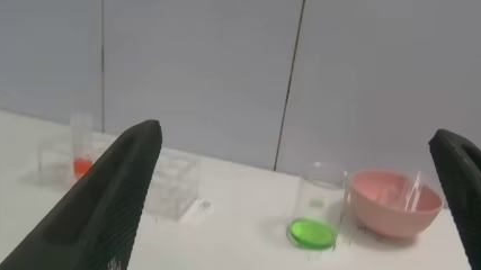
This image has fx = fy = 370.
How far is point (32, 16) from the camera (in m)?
0.765
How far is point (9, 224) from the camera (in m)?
0.499
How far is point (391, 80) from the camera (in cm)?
66.0
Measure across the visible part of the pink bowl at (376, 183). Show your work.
True span ≈ 12.7 cm
Edges: (350, 186), (430, 222)
Span in the image = √((430 - 350)² + (222 - 186)²) = 88 px
